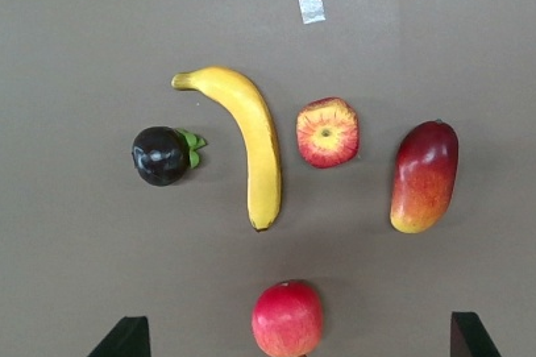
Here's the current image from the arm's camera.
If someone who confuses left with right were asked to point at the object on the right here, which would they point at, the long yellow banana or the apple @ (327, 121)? the long yellow banana
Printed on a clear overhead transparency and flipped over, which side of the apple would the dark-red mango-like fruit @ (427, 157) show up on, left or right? left
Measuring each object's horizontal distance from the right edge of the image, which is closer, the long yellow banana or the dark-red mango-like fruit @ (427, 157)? the dark-red mango-like fruit
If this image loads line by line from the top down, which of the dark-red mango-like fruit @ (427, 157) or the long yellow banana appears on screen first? the long yellow banana
